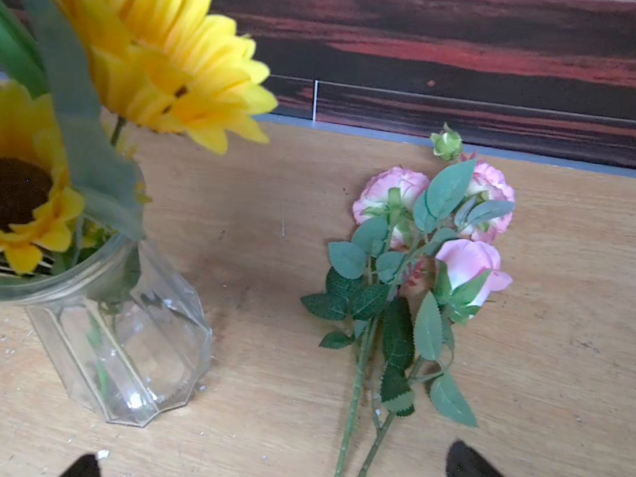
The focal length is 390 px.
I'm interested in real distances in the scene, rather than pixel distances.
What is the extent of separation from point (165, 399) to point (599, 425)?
32.3cm

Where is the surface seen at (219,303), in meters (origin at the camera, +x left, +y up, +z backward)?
(0.091, -0.056, -0.346)

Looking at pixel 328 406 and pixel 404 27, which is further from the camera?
pixel 404 27

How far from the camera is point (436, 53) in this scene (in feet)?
1.466

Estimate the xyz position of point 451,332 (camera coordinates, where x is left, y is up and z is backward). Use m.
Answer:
(-0.110, -0.074, -0.345)

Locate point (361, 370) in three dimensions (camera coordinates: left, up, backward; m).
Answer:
(-0.032, -0.097, -0.310)

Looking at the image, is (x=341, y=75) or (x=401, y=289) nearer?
(x=401, y=289)

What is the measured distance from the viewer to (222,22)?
0.129m

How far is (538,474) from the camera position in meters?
0.294

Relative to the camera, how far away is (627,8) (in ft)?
1.286

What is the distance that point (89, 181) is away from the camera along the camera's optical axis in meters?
0.119

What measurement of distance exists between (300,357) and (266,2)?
358mm

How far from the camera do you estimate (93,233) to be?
0.152 meters

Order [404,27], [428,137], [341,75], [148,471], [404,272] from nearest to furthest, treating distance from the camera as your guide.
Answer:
[148,471] < [404,272] < [404,27] < [341,75] < [428,137]

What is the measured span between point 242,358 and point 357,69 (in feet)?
1.101

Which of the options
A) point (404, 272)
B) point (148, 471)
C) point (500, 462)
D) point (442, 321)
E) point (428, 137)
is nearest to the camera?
point (148, 471)

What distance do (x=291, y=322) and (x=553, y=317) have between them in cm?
23.1

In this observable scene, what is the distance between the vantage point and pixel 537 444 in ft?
1.005

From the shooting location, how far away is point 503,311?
37.1 cm

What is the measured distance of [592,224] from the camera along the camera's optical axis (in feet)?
1.447

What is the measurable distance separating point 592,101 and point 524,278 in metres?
0.203

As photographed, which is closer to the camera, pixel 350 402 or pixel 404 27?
pixel 350 402

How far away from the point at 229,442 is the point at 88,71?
0.856ft
